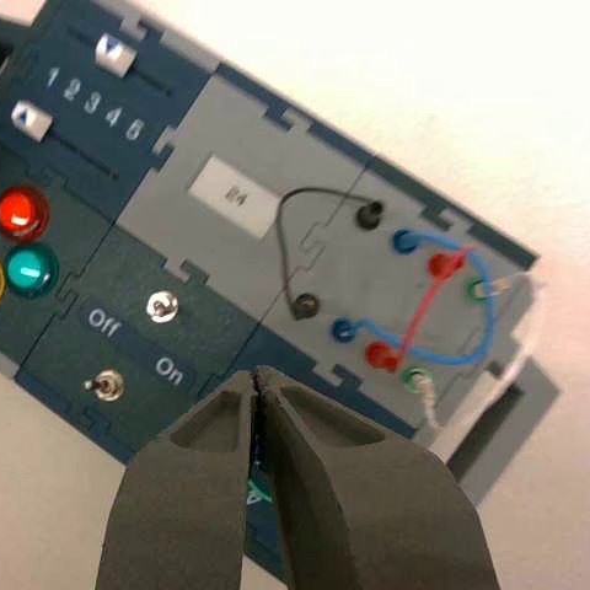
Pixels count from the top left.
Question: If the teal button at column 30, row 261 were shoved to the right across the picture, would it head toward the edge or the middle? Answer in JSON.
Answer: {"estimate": "the middle"}

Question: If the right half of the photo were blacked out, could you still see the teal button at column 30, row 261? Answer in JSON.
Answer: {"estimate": "yes"}

